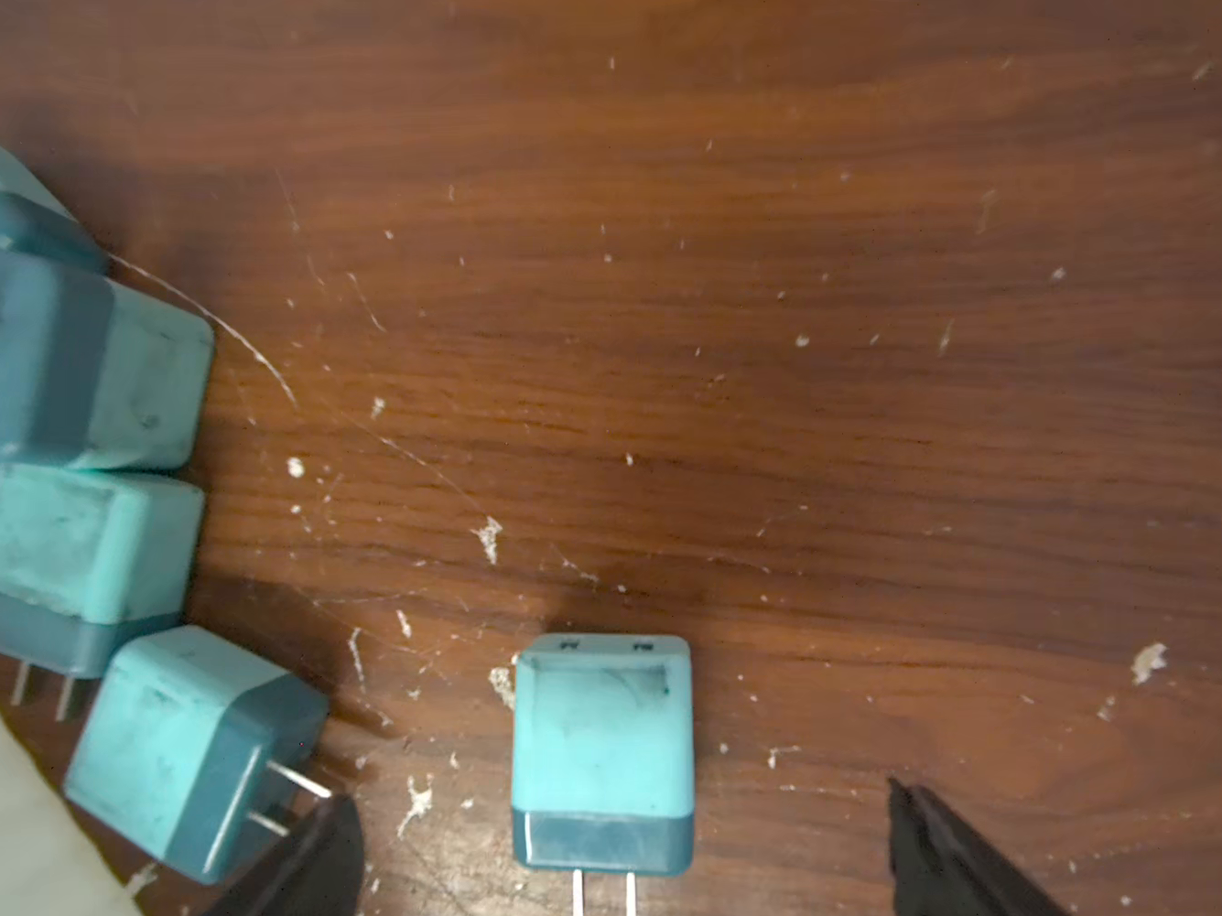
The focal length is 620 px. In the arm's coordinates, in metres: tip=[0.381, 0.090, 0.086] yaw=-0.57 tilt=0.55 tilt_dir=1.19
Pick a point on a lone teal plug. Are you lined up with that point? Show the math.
Lone teal plug: pixel (601, 754)
Where the gripper would land: (611, 750)
Error right in the picture ≈ -0.003 m
Error up in the picture ≈ -0.001 m
Picture right, in the arm's axes = (cos(yaw), sin(yaw)) = (cos(-0.57), sin(-0.57)) = (0.842, -0.540)
Picture up, in the arm's axes = (-sin(yaw), cos(yaw)) = (0.540, 0.842)
Move = error right × picture right + error up × picture up = -0.003 × (0.842, -0.540) + (-0.001) × (0.540, 0.842) = (-0.003, 0.001) m
Goal = tip + move = (0.381, 0.090) + (-0.003, 0.001) = (0.378, 0.091) m
Distance to move = √((-0.003)² + 0.001²) = 0.003 m
Lined up (within 0.02 m)? 0.003 < 0.02, so yes
